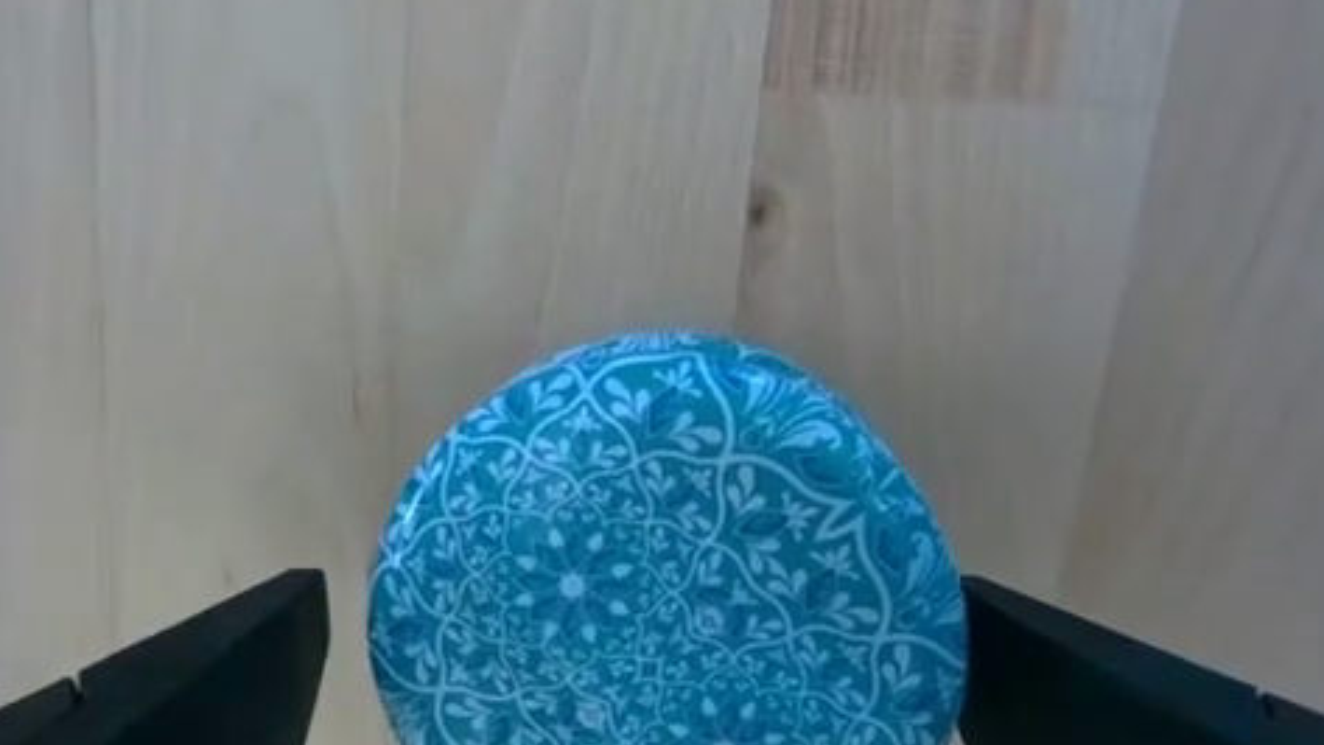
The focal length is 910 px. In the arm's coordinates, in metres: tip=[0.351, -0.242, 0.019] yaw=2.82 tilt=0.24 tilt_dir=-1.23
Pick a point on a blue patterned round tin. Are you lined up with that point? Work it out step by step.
Blue patterned round tin: pixel (667, 623)
Going straight down, the gripper lands at: (626, 612)
Gap right in the picture ≈ 0.005 m
Gap up in the picture ≈ 0.004 m
Picture right, in the arm's axes = (cos(yaw), sin(yaw)) = (cos(2.82), sin(2.82)) = (-0.949, 0.316)
Picture up, in the arm's axes = (-sin(yaw), cos(yaw)) = (-0.316, -0.949)
Move = gap right × picture right + gap up × picture up = 0.005 × (-0.949, 0.316) + 0.004 × (-0.316, -0.949) = (-0.006, -0.002) m
New position = tip + move = (0.351, -0.242) + (-0.006, -0.002) = (0.345, -0.244) m
Distance to move = √((-0.006)² + (-0.002)²) = 0.006 m
Lined up (within 0.02 m)? 0.006 < 0.02, so yes
